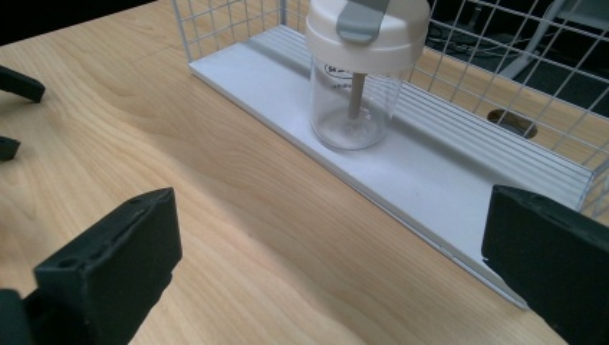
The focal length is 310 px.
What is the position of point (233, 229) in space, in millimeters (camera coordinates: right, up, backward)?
(-54, -44, -241)

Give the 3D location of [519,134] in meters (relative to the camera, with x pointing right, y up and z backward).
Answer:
(0.216, 0.038, -0.311)

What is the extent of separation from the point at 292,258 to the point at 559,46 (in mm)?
2233

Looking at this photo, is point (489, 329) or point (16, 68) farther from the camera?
point (16, 68)

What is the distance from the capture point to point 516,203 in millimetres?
74

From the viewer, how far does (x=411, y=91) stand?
1.106 ft

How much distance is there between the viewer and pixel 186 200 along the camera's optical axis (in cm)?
25.8

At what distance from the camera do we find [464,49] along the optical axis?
1.72m

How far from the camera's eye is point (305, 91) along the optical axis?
0.33 metres

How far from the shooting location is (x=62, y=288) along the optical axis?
0.05 m

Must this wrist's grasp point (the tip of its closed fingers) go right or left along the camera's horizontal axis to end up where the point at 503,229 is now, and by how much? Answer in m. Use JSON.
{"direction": "right", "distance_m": 0.041}

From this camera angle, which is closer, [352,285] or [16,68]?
[352,285]

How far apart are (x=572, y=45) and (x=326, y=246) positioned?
2206 millimetres

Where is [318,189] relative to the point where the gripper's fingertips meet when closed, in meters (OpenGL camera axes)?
(0.003, -0.008, -0.156)

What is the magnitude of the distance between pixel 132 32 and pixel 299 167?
0.35 metres

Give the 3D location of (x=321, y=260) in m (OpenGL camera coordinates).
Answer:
(0.012, -0.064, -0.225)

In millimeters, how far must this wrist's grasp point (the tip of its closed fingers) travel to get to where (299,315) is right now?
123

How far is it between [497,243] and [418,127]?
23.5 centimetres

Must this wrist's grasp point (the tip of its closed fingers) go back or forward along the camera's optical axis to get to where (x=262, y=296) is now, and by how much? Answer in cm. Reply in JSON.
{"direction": "forward", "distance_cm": 9.5}

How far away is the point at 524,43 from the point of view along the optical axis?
171.6 centimetres

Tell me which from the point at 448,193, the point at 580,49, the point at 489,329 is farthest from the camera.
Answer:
the point at 580,49

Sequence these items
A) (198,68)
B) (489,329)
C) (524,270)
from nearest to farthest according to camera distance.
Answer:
(524,270) < (489,329) < (198,68)

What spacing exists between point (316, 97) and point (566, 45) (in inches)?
85.29

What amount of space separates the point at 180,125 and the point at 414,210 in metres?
0.24

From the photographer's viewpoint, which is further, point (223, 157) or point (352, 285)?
point (223, 157)

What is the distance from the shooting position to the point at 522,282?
0.07 meters

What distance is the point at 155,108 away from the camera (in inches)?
13.19
